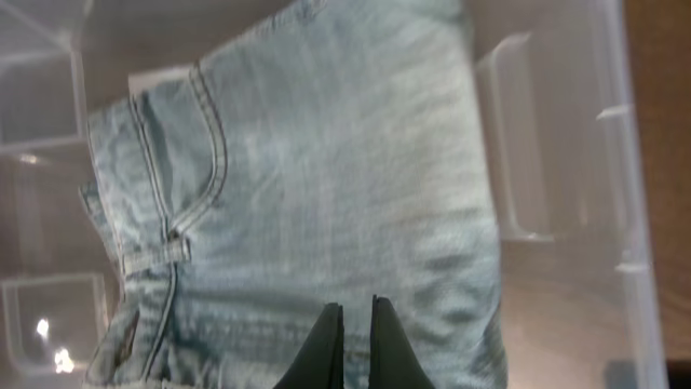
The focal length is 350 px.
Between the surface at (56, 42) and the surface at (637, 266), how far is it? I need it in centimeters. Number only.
46.1
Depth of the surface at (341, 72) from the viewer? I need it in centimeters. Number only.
22.3
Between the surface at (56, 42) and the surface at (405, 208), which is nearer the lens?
surface at (405, 208)
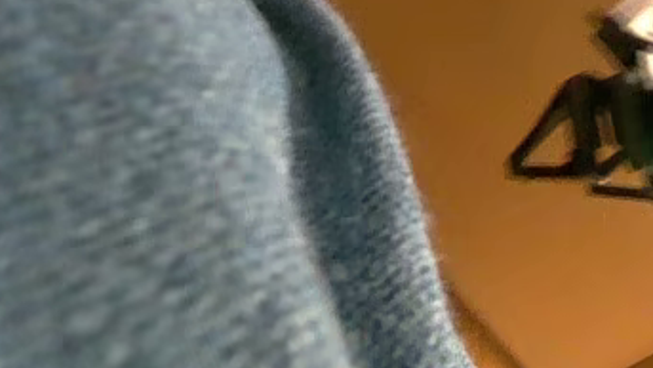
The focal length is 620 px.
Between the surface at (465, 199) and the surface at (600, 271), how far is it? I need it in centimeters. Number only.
19.5
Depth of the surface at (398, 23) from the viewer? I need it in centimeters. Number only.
74.1
